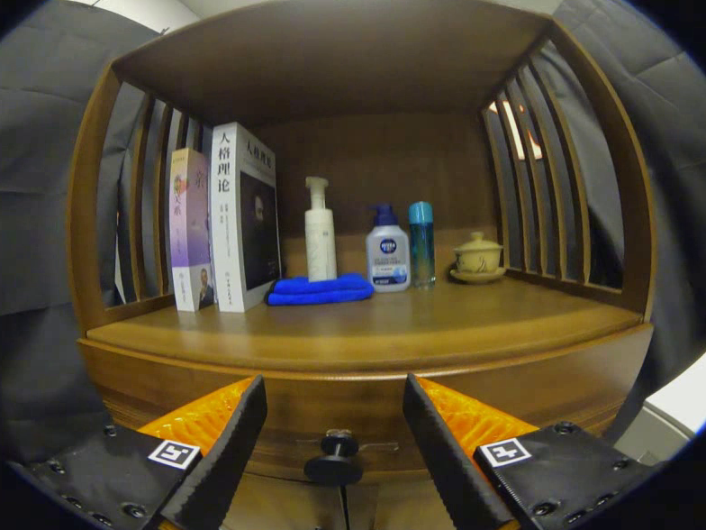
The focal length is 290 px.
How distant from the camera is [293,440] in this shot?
171 millimetres

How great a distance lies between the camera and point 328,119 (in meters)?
0.50

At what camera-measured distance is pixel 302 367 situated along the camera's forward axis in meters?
0.19

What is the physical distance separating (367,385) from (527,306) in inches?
8.13

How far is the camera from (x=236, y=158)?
0.32m

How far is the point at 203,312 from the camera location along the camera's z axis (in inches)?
12.94

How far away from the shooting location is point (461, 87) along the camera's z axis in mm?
382

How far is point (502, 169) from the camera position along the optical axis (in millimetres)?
453

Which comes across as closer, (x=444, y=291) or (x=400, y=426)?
(x=400, y=426)

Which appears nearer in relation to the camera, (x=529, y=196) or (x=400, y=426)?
(x=400, y=426)

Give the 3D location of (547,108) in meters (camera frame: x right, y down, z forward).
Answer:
(0.273, -0.245, 0.284)

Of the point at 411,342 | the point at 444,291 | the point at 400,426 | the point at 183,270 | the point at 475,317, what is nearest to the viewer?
the point at 400,426

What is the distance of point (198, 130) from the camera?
420 millimetres

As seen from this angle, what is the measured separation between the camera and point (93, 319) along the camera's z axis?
8.61 inches

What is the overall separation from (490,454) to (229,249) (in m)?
0.34

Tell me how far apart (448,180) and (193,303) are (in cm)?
46.8

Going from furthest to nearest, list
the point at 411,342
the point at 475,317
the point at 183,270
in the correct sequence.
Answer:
the point at 183,270 → the point at 475,317 → the point at 411,342

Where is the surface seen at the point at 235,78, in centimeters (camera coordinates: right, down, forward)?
(-16.5, -30.8, 31.8)

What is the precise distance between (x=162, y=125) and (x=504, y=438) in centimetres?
52.1

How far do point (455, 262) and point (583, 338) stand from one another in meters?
0.34

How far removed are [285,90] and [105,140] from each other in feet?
2.24

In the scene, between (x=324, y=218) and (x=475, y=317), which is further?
(x=324, y=218)

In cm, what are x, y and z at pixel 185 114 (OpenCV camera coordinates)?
(-27.5, -28.7, 37.1)
